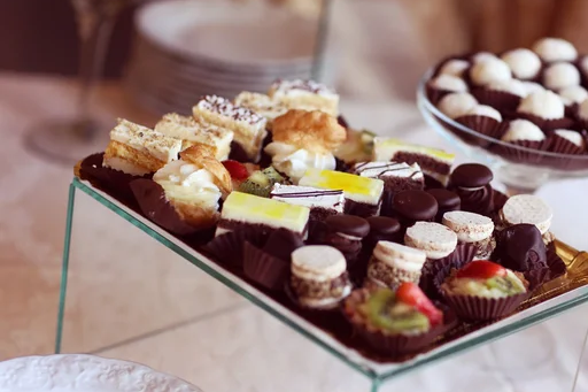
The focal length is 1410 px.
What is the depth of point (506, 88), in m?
1.063
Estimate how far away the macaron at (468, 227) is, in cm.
85.5
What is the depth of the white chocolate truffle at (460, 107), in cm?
104.4
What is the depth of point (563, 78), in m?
1.100
